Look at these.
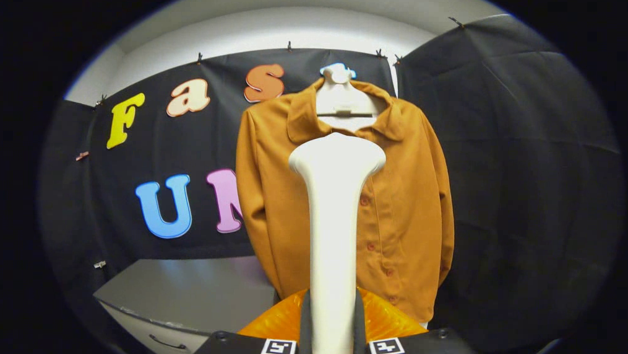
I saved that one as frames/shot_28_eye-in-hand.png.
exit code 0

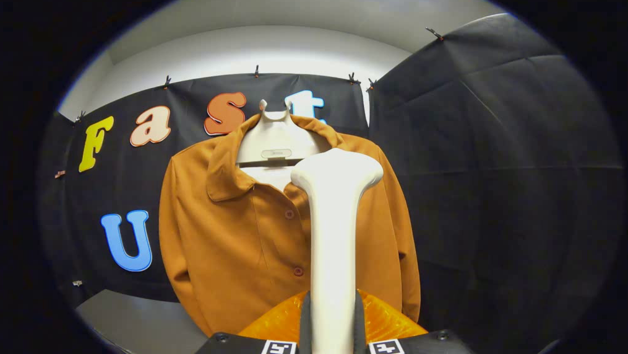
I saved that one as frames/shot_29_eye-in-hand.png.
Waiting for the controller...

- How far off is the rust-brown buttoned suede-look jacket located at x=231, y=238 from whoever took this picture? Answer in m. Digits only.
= 0.274
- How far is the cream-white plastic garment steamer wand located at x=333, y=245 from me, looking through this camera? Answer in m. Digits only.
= 0.122
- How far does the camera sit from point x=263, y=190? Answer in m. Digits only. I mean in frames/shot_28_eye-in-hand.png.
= 0.357
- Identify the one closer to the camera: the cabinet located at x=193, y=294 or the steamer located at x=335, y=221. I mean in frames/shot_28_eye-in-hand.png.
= steamer
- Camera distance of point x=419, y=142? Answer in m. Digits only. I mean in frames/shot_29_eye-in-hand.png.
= 0.787
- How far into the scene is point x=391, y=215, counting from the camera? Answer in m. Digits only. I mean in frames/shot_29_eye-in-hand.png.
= 0.344
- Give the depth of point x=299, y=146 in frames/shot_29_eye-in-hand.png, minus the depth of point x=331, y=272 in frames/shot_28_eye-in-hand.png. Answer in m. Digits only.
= 0.246
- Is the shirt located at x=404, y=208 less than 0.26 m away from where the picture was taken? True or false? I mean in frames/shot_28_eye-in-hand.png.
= False
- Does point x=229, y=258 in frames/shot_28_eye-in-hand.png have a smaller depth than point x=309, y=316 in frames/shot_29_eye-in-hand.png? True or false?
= False
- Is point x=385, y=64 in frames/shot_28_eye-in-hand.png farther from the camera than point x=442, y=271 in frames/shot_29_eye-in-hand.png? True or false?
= True
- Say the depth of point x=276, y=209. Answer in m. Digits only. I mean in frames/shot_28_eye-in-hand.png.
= 0.351
